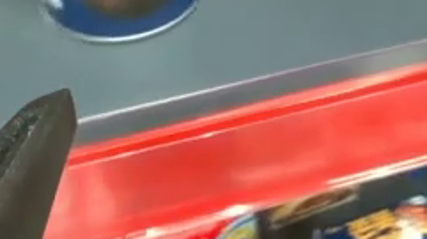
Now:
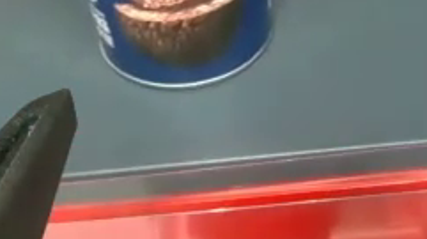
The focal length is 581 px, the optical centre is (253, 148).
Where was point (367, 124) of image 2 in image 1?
[305, 49]
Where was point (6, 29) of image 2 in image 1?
out of view
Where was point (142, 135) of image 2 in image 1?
[105, 85]
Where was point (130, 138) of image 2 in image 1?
[93, 90]
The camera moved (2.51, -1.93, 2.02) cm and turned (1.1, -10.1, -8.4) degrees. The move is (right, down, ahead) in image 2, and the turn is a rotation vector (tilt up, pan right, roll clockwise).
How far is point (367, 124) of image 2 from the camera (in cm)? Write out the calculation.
Match in image 1: (305, 49)
Lens distortion: small
Corrected for the turn = (305, 49) rotated by (-1.1, 10.1, 8.4) degrees = (424, 74)
Disparity in x = 424 - 367 = 57 px
Pixels from centre = 424 - 253 = 171 px
Depth = (focal length * move right - pixels from centre * move ahead) / disparity = (581 * 2.51 - 171 * 2.02) / 57 = (1458.31 - 345.42) / 57 = 1112.89 / 57 = 19.5 cm
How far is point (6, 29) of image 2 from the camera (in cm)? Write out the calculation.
Match in image 1: out of view, so can't triangulate
Estimated depth ≈ 24.0 cm
